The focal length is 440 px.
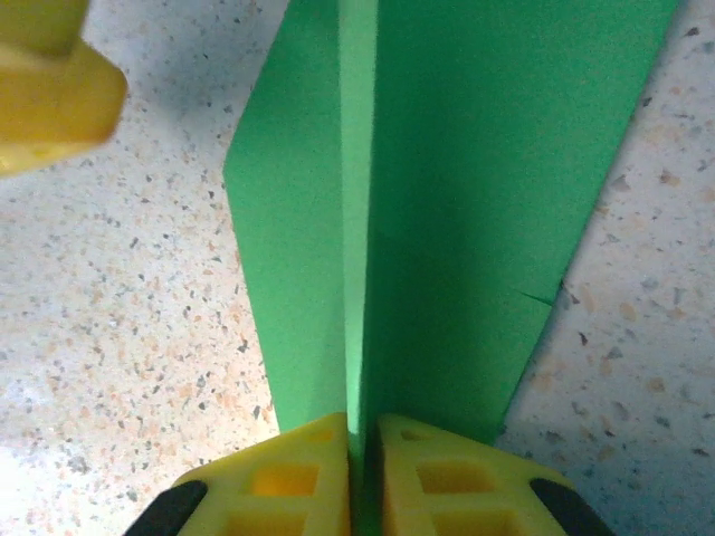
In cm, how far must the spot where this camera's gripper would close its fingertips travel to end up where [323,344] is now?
2.3

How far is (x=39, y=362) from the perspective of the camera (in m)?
0.159

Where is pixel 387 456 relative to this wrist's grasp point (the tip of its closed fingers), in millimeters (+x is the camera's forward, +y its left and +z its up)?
(-22, -3, 5)

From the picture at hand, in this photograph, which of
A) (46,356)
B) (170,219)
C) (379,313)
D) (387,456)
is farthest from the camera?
(46,356)

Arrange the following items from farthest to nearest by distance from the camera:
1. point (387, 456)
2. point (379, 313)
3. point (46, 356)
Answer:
point (46, 356) → point (379, 313) → point (387, 456)

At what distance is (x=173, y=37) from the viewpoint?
15.0cm

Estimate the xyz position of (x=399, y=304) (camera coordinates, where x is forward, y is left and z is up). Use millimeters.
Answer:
(96, -9, -7)

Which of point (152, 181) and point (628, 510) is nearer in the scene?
point (628, 510)

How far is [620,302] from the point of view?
3.08 inches

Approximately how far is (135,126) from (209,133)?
38mm

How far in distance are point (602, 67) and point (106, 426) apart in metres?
0.163

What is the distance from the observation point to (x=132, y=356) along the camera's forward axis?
0.447ft

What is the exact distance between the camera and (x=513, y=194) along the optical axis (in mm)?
87

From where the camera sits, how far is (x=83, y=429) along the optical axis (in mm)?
142

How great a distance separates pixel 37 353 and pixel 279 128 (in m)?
0.127

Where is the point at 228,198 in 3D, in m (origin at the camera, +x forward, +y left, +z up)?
(0.126, 0.038, 0.022)

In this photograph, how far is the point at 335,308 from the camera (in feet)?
0.344

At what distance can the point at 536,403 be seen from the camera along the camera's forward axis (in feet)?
0.270

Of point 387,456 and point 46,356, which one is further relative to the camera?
point 46,356

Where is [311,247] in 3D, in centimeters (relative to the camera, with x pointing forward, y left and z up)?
(11.0, 1.2, 0.6)

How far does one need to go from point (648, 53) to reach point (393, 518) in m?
0.090

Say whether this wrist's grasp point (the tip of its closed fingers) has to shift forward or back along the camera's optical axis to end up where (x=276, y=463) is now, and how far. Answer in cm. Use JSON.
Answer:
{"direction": "back", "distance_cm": 2.2}

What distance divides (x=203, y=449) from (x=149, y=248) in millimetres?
65

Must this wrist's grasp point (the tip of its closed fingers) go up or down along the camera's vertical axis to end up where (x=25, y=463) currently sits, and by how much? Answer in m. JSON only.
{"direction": "down", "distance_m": 0.034}

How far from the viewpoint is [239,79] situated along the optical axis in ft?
0.433
